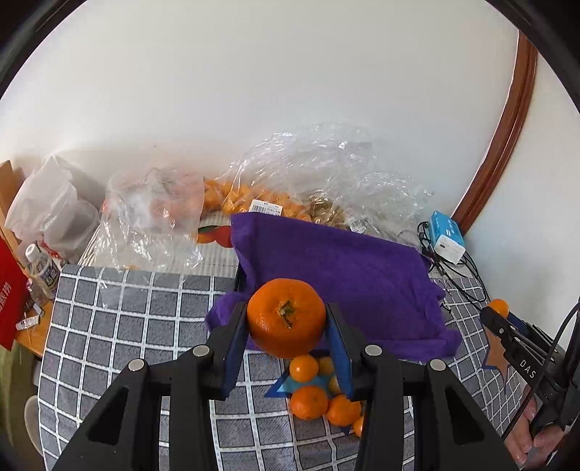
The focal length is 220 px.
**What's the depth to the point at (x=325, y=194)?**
I'd estimate 43 centimetres.

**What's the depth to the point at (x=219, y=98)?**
I'd estimate 32 centimetres.

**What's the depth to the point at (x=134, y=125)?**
I'd estimate 32 centimetres.

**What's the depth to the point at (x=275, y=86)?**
I'd estimate 32 centimetres.

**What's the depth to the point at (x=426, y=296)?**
I'd estimate 33 centimetres.

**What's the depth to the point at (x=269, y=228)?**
I'd estimate 36 centimetres.

